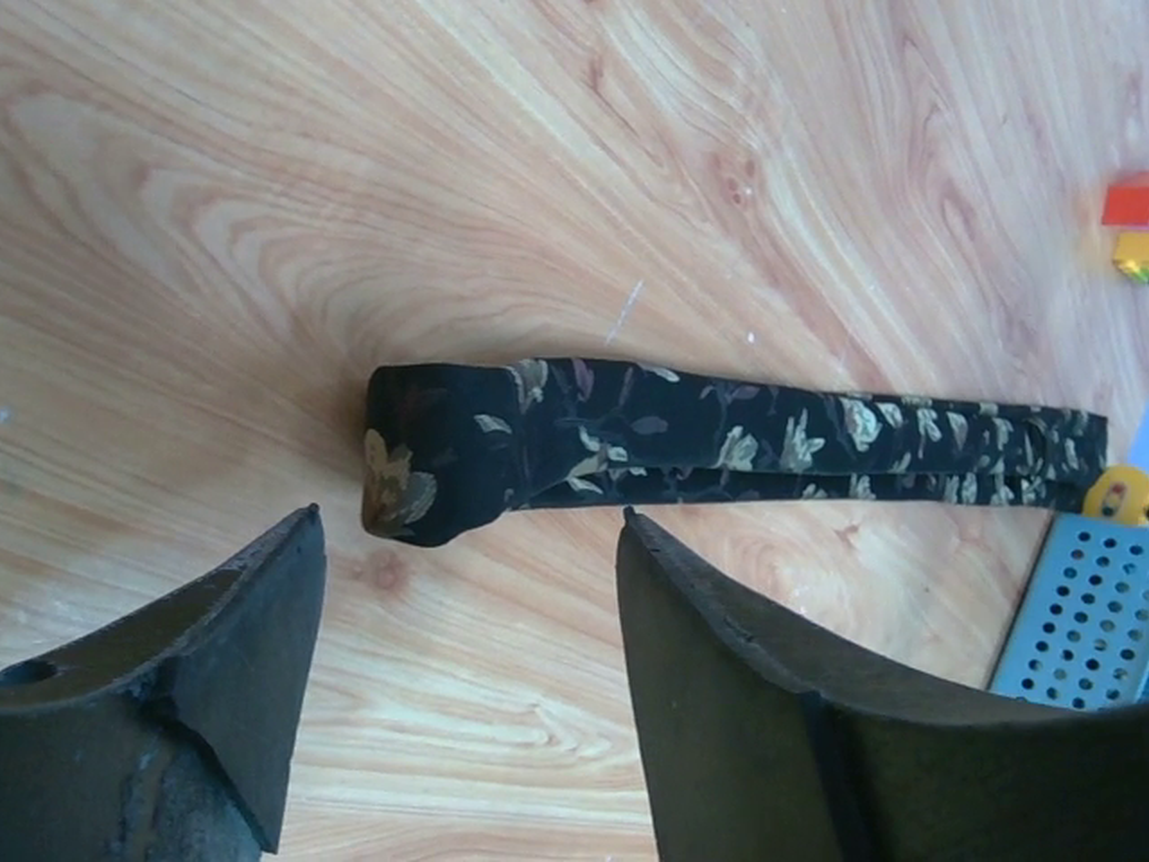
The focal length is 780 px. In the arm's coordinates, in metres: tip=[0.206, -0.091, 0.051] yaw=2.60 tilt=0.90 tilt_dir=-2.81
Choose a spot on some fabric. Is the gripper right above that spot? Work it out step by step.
Fabric: pixel (539, 431)
Where the gripper would land: (396, 495)
Offset right in the picture ≈ 0.043 m
Offset up in the picture ≈ 0.008 m
Picture right, in the arm's axes = (cos(yaw), sin(yaw)) = (cos(2.60), sin(2.60)) = (-0.857, 0.516)
Picture up, in the arm's axes = (-sin(yaw), cos(yaw)) = (-0.516, -0.857)
Move = offset right × picture right + offset up × picture up = 0.043 × (-0.857, 0.516) + 0.008 × (-0.516, -0.857) = (-0.041, 0.015) m
New position = tip + move = (0.206, -0.091) + (-0.041, 0.015) = (0.165, -0.076) m
Distance to move = √((-0.041)² + 0.015²) = 0.044 m
Lined up (within 0.02 m)? 0.044 ≥ 0.02, so no
